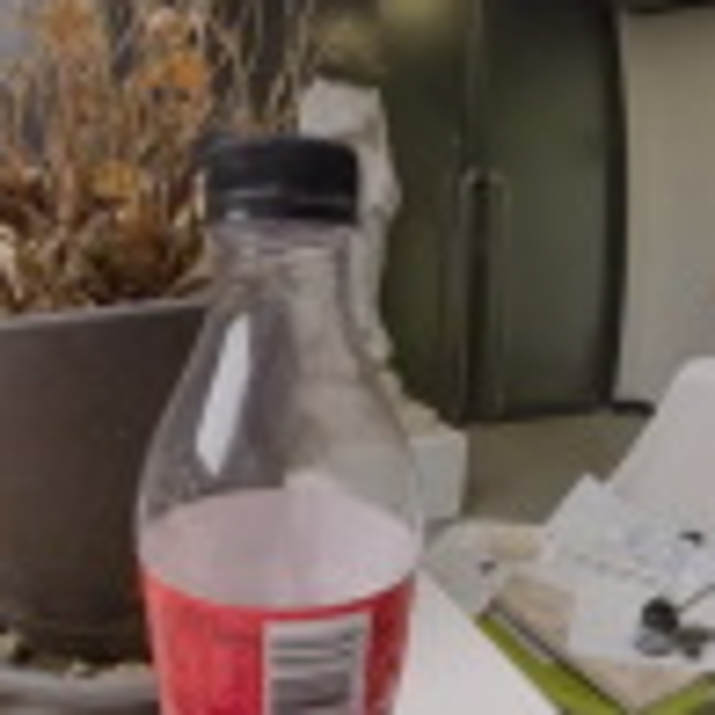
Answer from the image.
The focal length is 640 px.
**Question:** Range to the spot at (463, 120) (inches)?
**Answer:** approx. 115.4 inches

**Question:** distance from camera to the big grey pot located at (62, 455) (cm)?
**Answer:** approx. 25.2 centimetres

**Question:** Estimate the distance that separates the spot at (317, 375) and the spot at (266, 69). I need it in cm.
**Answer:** approx. 253.7 centimetres

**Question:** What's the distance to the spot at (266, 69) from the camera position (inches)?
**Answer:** approx. 91.6 inches

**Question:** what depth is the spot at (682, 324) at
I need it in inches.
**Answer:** approx. 127.9 inches

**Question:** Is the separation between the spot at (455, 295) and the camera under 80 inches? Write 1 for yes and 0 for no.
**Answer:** 0

